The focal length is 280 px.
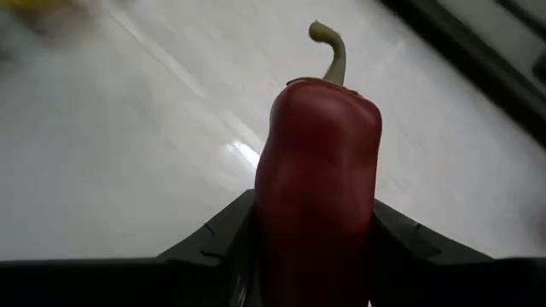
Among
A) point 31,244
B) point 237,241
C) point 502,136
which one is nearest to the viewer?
point 237,241

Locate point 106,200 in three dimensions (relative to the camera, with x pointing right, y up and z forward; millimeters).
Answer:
(-111, -30, 180)

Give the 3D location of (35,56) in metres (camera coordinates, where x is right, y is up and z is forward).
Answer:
(-0.175, 0.071, 0.199)

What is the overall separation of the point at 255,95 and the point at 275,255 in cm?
14.4

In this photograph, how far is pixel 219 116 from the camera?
0.201 metres

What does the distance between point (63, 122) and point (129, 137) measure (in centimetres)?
4.7

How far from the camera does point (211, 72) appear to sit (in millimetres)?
208

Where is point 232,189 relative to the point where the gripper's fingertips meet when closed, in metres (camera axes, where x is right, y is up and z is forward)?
(-0.040, -0.005, 0.080)

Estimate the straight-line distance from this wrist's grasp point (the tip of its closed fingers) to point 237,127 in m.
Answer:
0.106

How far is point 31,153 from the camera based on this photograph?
0.183m

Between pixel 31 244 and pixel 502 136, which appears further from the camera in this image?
pixel 502 136

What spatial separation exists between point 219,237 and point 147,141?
149mm

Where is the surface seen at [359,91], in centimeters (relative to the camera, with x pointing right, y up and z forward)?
(6.5, 4.9, 21.4)

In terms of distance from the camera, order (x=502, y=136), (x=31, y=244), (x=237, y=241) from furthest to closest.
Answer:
(x=502, y=136)
(x=31, y=244)
(x=237, y=241)

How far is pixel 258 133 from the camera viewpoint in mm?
200

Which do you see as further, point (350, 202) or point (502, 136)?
point (502, 136)

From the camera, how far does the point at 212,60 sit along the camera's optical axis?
0.689 feet

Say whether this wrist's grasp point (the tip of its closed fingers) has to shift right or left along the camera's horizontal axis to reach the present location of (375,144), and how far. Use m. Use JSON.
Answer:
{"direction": "right", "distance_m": 0.023}

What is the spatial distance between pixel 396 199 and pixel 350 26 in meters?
0.144

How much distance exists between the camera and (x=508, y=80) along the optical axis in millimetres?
210

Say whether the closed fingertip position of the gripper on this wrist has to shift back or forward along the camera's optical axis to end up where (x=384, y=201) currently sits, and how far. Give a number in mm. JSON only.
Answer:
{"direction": "forward", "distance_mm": 86}

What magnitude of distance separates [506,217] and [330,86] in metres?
0.195

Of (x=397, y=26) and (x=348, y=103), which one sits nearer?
(x=348, y=103)

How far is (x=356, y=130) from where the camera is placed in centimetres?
8.8

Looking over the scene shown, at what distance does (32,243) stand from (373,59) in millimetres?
270

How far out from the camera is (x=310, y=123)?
87 millimetres

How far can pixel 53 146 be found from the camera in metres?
0.185
